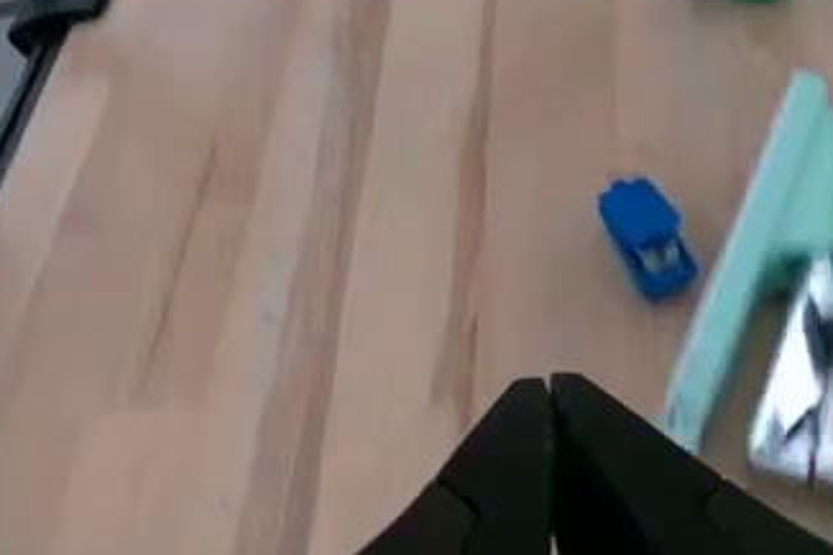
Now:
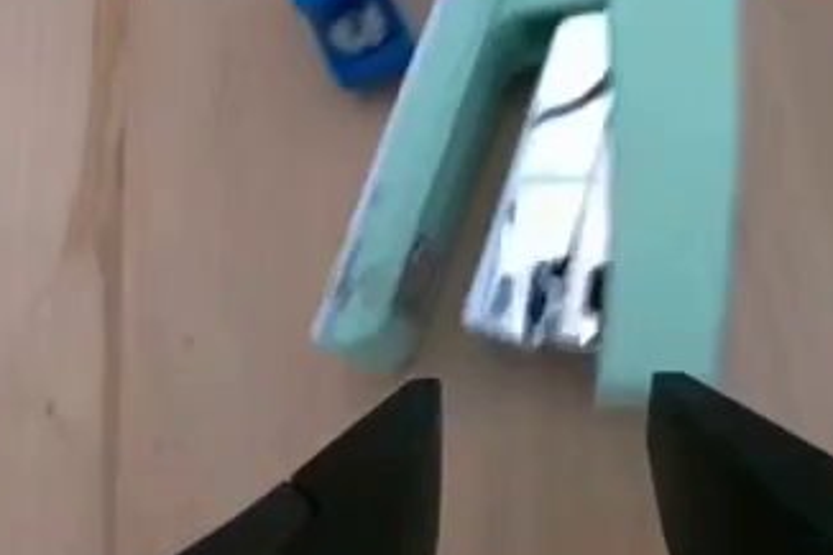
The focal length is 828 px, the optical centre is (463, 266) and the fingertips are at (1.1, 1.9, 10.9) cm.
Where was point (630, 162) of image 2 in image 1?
out of view
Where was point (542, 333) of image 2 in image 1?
[804, 470]
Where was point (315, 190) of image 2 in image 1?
[621, 367]
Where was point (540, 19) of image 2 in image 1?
[793, 257]
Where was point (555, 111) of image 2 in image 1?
[805, 321]
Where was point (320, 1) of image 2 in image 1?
[635, 239]
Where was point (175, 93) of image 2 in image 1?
[516, 296]
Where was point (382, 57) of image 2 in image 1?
[676, 278]
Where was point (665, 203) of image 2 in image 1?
out of view
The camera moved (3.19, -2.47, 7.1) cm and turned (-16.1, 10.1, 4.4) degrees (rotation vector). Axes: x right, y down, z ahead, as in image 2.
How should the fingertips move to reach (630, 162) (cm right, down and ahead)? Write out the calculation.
In image 1: out of view, so can't triangulate
Depth by eye ≈ 13.1 cm
Right of the camera = (x - centre x) × depth / focal length = (630 - 463) × 13.1 / 828 = 2.6 cm
Down from the camera = (y - centre y) × depth / focal length = (162 - 266) × 13.1 / 828 = -1.6 cm
From the fingertips = (right, down, depth) - fingertips = (2.6, -1.6, 13.1) - (1.1, 1.9, 10.9) = (1.5, -3.5, 2.2) cm
Between the fingers? no
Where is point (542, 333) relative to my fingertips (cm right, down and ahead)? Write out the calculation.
In image 1: (804, 470)
Lens distortion: small
Corrected for the turn = (804, 470) rotated by (16.1, -10.1, -4.4) degrees = (642, 209)
Parallax in y = 209 - 333 = -124 px
Pixels from centre = 209 - 266 = -57 px
Depth = (focal length × move down - pixels from centre × move ahead) / parallax = (828 × (-2.47) - (-57) × 7.1) / (-124) = (-2045.16 - (-404.7)) / (-124) = -1640.46 / (-124) = 13.2 cm
Right of the camera = (x - centre x) × depth / focal length = (542 - 463) × 13.2 / 828 = 1.3 cm
Down from the camera = (y - centre y) × depth / focal length = (333 - 266) × 13.2 / 828 = 1.1 cm
From the fingertips = (right, down, depth) - fingertips = (1.3, 1.1, 13.2) - (1.1, 1.9, 10.9) = (0.2, -0.8, 2.3) cm
Between the fingers? no
